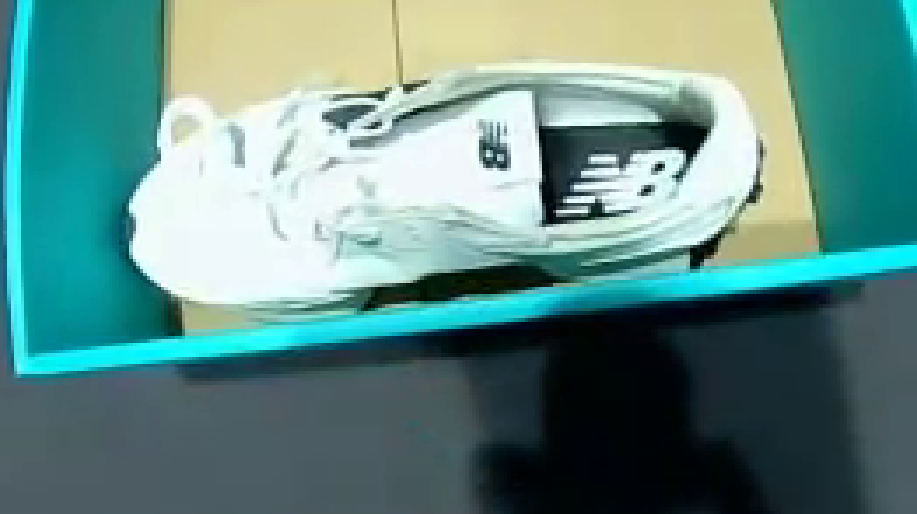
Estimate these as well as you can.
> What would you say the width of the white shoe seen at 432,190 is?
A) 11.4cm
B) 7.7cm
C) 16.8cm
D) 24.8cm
B) 7.7cm
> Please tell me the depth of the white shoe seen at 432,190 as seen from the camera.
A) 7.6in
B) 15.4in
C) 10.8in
C) 10.8in
